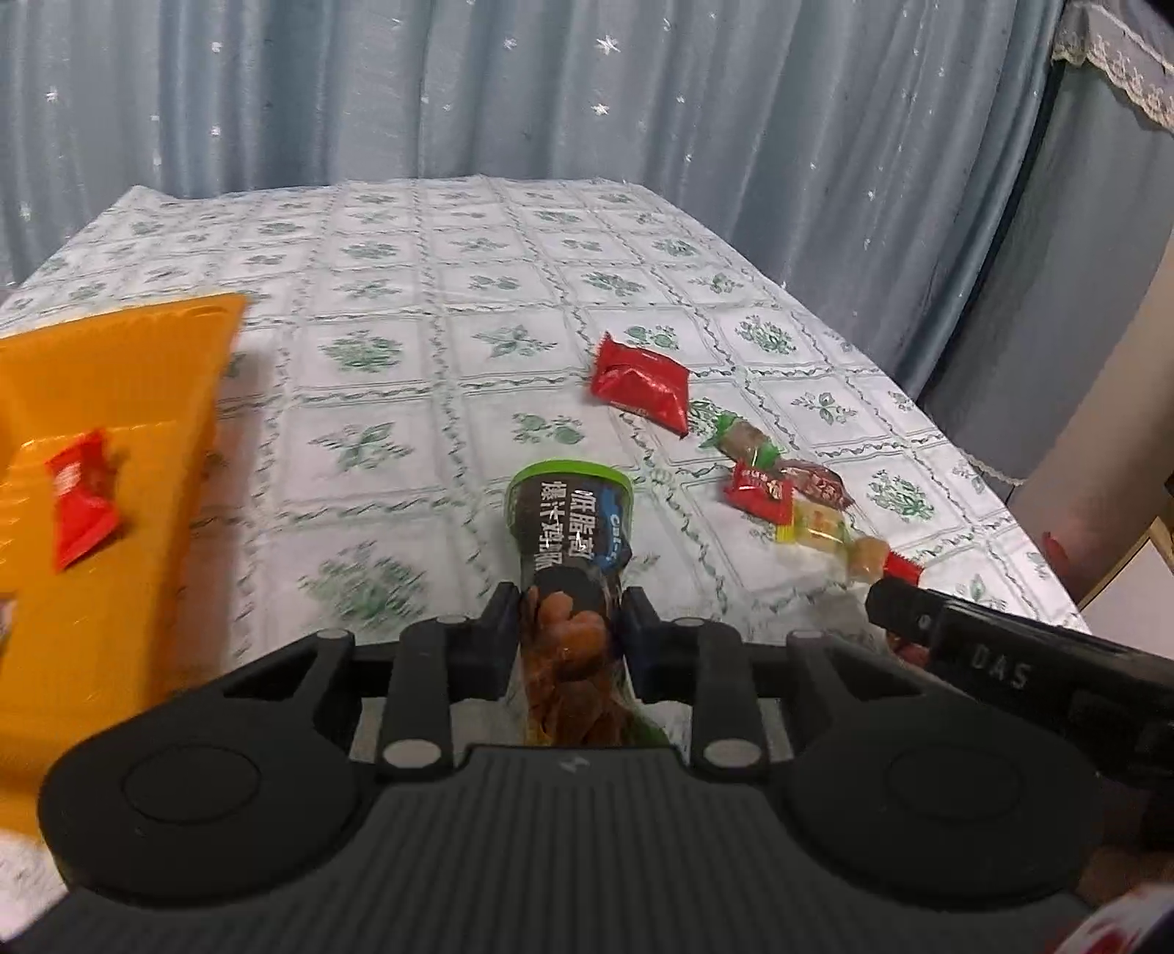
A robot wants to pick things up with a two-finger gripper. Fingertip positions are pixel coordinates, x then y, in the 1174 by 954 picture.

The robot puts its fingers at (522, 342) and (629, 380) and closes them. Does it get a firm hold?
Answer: No

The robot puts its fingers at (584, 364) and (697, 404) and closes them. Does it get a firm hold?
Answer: Yes

